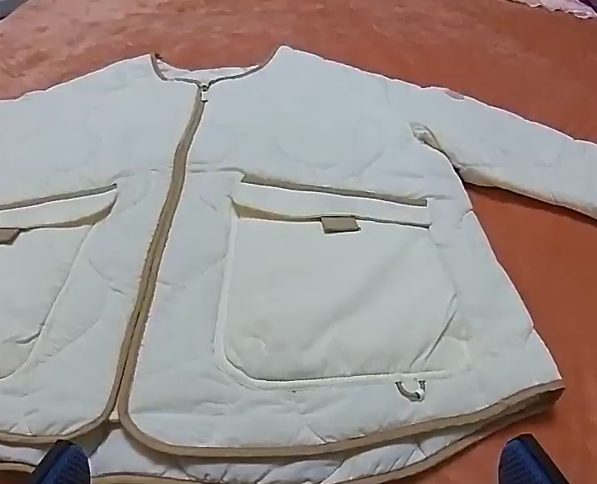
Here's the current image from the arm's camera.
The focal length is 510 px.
1. Tell me the distance from the viewpoint to pixel (197, 359).
a: 14 centimetres b: 28 centimetres
b
2. Tell me the distance from the viewpoint to pixel (64, 41).
a: 15 centimetres b: 87 centimetres c: 27 centimetres d: 48 centimetres
b
3. Tell me the distance from the viewpoint to pixel (426, 219).
a: 39 centimetres b: 86 centimetres
a
4. Tell me the distance from the viewpoint to pixel (393, 396).
a: 18 centimetres b: 26 centimetres
b
5. Tell me the distance from the viewpoint to pixel (213, 293).
a: 32 centimetres b: 18 centimetres
a
6. Tell me the distance from the viewpoint to pixel (282, 77).
a: 60 centimetres b: 124 centimetres c: 254 centimetres
a
